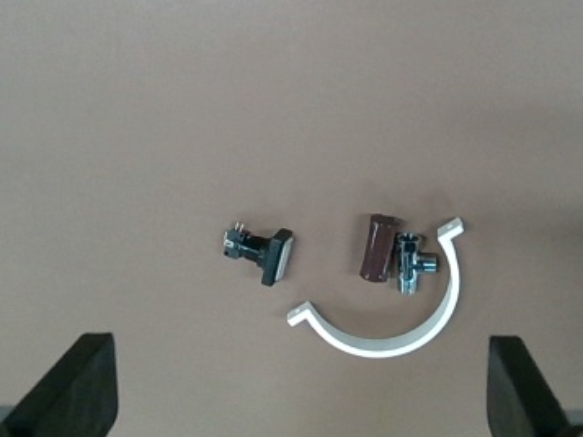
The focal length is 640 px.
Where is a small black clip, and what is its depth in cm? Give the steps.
Pixel: (258, 248)
Edges: (224, 251), (287, 259)
Apparent size = sqrt((287 - 224)**2 + (259 - 251)**2) = 64 px
Real size ~ 6.4 cm
Distance from the camera = focal length * real size / apparent size = 640 * 6.4 / 64 = 64.0 cm
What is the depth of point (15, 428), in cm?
11.6
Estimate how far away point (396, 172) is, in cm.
62.2
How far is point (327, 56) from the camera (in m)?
0.60
